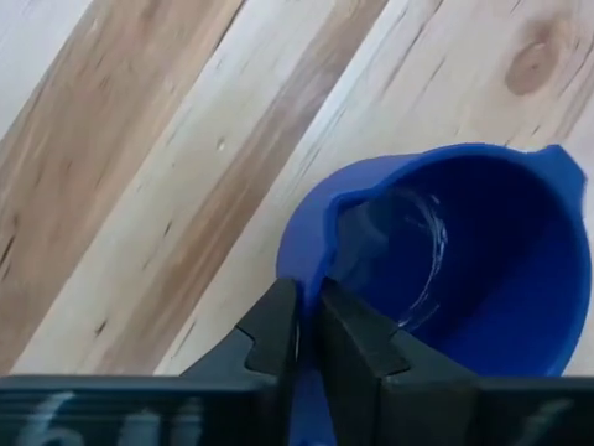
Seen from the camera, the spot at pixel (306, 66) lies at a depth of 15 cm.
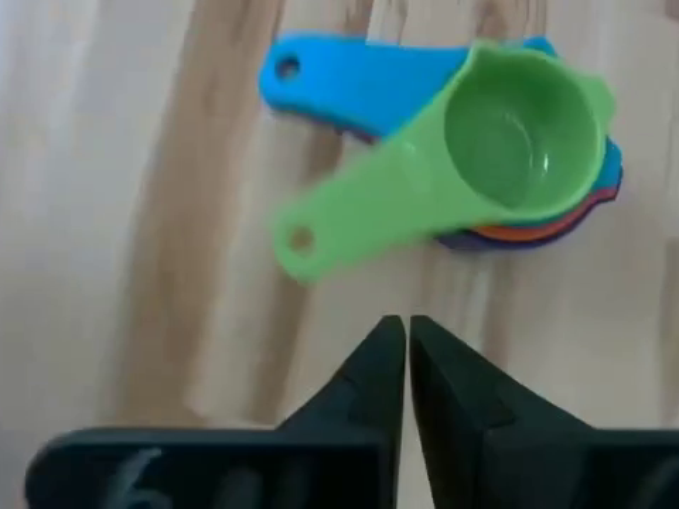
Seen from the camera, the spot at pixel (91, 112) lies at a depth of 23 cm.
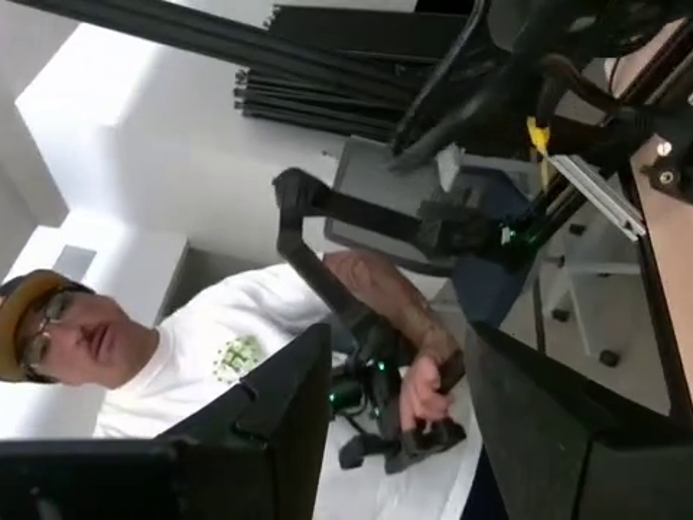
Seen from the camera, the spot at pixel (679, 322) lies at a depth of 42 cm.
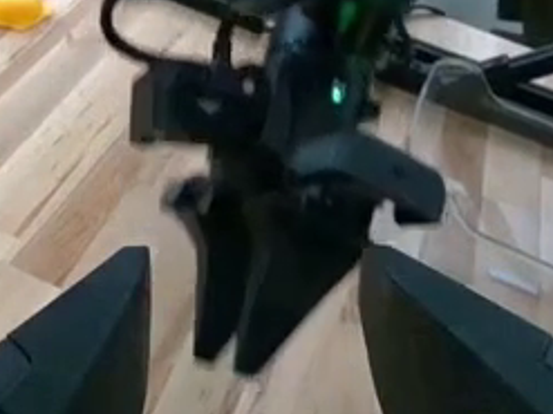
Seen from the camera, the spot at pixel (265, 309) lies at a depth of 32 cm.
